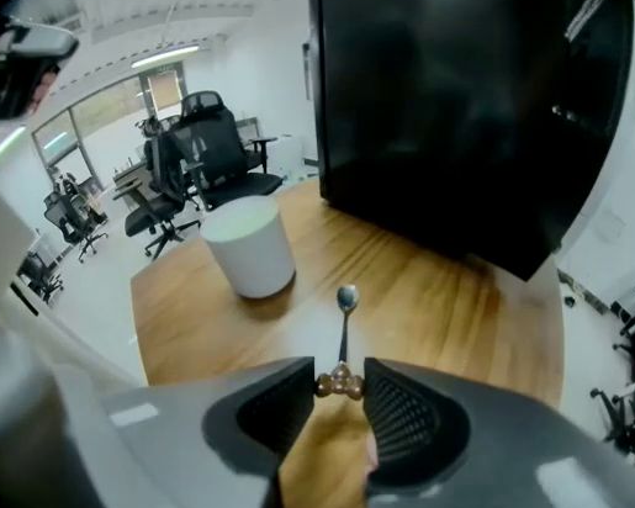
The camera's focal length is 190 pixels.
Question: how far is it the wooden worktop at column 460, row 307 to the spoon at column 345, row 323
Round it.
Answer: Approximately 14 centimeters.

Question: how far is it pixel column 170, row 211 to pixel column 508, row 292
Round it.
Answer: Approximately 196 centimeters.

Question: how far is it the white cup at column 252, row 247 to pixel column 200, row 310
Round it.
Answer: Approximately 12 centimeters.

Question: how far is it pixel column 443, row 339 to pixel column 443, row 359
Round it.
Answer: Approximately 2 centimeters.

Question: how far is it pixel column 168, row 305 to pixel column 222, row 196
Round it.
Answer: Approximately 119 centimeters.

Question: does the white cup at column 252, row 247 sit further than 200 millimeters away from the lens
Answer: No.

